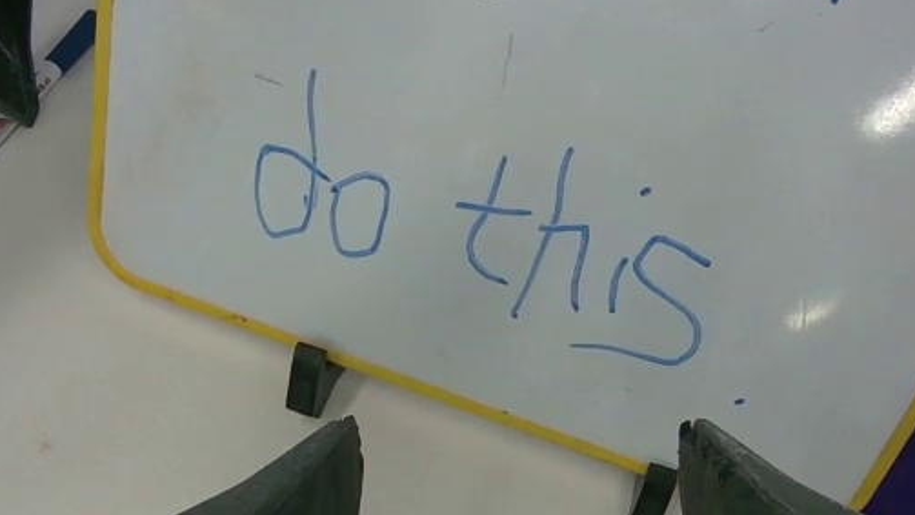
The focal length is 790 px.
The left/right displacement of the blue marker cap at (79, 40) relative to the tool tip is 242 millimetres to the left.
The lateral correction needed for the board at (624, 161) is to the right.
